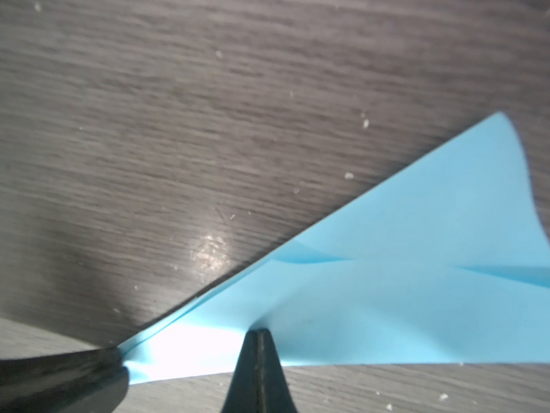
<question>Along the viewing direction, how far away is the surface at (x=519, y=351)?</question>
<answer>Roughly 8.5 centimeters.</answer>
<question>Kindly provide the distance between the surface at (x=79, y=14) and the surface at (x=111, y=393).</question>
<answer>Roughly 12.5 centimeters.</answer>
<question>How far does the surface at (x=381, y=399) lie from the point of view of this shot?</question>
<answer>Roughly 10.0 centimeters.</answer>
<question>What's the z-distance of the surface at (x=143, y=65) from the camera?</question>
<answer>Roughly 6.6 centimeters.</answer>
